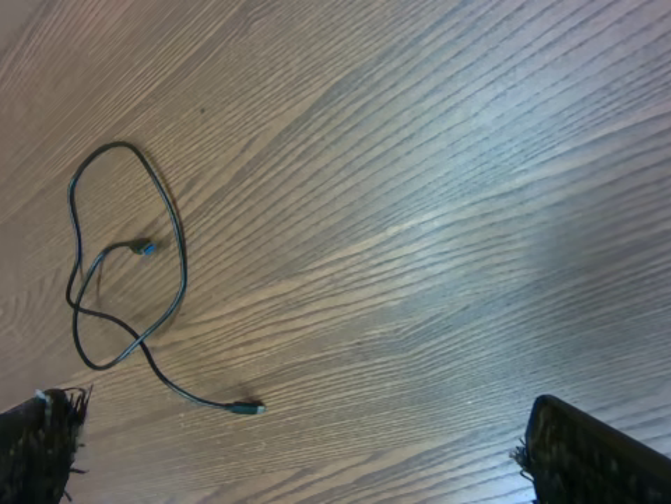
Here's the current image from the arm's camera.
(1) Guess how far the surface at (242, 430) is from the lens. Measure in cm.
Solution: 43.0 centimetres
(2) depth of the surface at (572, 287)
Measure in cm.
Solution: 30.6 centimetres
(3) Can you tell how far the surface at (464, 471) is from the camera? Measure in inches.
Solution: 13.8 inches
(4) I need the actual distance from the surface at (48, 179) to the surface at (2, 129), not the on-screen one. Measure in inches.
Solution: 4.0 inches
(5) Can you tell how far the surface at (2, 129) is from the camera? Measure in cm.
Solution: 51.8 centimetres
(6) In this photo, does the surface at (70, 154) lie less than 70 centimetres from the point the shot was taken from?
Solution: yes
